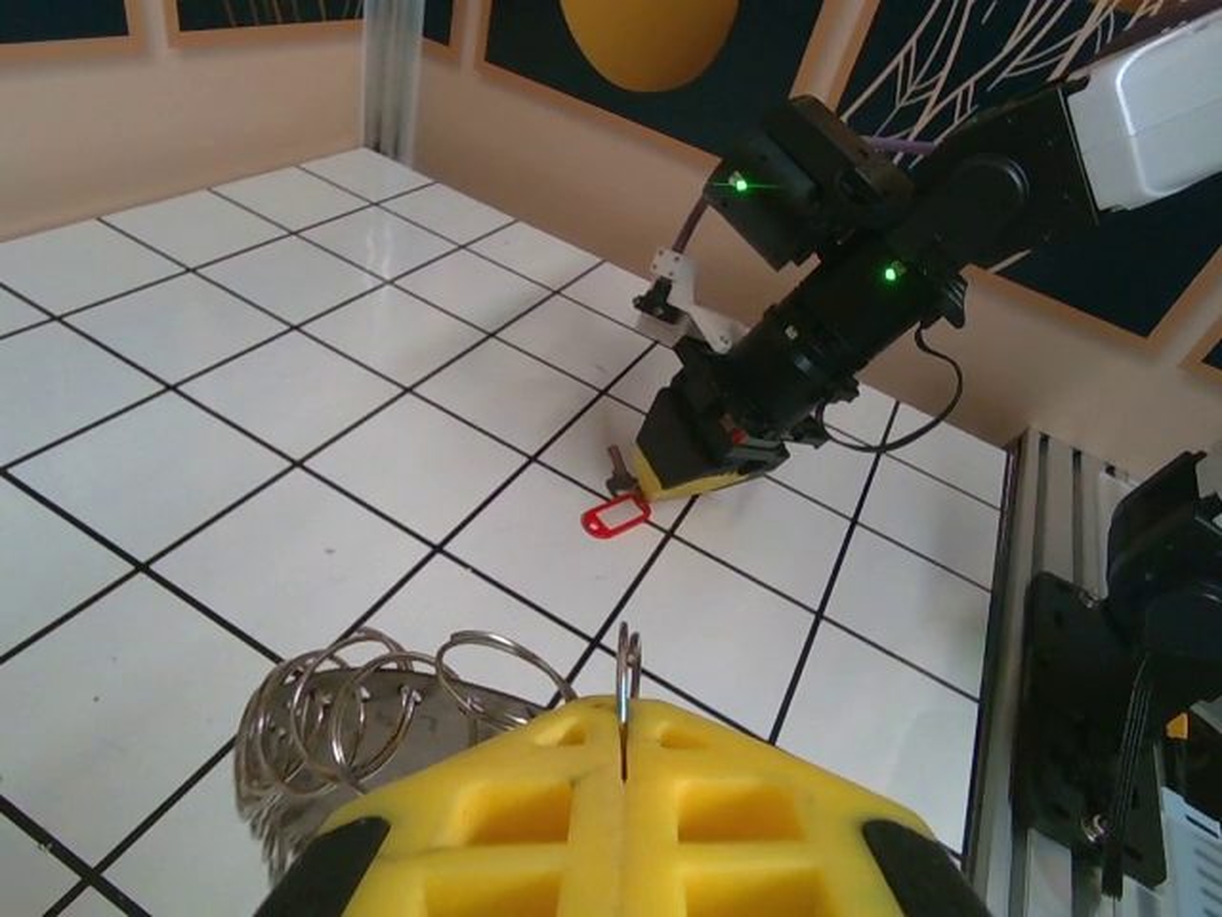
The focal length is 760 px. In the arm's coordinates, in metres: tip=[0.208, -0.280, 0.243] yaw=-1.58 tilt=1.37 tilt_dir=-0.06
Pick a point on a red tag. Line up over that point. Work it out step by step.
Red tag: pixel (592, 520)
Going straight down, the gripper lands: below the image
Error right in the image ~ 0.040 m
Error up in the image ~ 0.284 m
Image right, in the arm's axes = (cos(yaw), sin(yaw)) = (cos(-1.58), sin(-1.58)) = (-0.009, -1.000)
Image up, in the arm's axes = (-sin(yaw), cos(yaw)) = (1.000, -0.009)
Move = error right * image right + error up * image up = 0.040 * (-0.009, -1.000) + 0.284 * (1.000, -0.009) = (0.284, -0.043) m
Target = tip + move = (0.208, -0.280) + (0.284, -0.043) = (0.492, -0.323) m
Length of the move = sqrt(0.284**2 + (-0.043)**2) = 0.287 m
Lined up before moving (within 0.02 m)? 0.287 >= 0.02, so no
